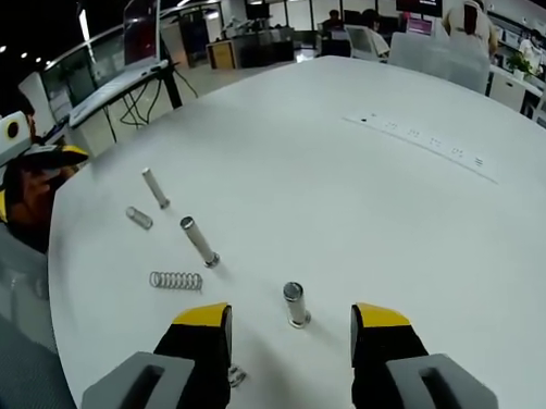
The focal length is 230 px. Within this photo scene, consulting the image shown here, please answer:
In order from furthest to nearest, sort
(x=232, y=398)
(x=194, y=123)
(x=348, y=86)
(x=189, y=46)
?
(x=189, y=46)
(x=348, y=86)
(x=194, y=123)
(x=232, y=398)

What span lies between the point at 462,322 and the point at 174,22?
668.2cm

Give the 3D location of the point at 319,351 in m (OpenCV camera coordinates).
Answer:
(0.032, 0.106, 0.140)

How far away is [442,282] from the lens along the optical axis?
154mm

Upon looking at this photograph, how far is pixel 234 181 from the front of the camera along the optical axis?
0.296 m

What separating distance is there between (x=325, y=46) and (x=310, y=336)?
517.1 centimetres

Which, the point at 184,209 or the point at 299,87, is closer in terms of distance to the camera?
the point at 184,209

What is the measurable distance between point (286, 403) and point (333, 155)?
291 mm

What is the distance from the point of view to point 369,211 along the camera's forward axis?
0.226m

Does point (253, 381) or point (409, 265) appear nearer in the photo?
point (253, 381)

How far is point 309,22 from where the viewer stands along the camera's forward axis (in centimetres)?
431.2

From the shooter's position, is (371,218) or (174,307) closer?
(174,307)

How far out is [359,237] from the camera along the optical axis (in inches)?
8.09

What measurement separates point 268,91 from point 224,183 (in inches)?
14.77

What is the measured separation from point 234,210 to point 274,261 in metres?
0.083

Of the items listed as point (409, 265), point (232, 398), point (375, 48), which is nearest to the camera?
point (232, 398)

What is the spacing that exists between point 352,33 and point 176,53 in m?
4.666

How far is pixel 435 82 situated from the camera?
58.2 cm

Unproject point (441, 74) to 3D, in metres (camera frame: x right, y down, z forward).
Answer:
(0.670, -0.532, 0.635)

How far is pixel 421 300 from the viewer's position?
14.9 cm

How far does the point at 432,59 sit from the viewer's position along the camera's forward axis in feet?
2.066

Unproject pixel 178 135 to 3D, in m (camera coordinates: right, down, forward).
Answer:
(-0.198, -0.144, 0.441)

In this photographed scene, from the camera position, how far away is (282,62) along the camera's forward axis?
4600 mm
